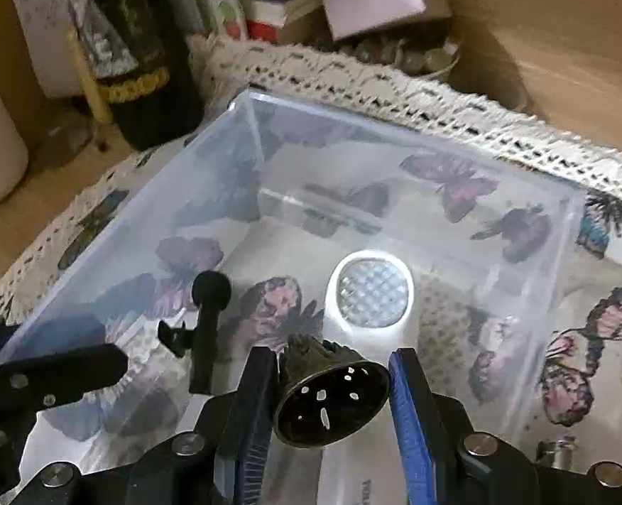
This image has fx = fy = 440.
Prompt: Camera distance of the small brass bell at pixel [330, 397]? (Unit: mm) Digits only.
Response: 120

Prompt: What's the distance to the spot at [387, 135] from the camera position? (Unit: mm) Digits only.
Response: 176

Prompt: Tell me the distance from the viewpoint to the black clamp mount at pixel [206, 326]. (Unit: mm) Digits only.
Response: 193

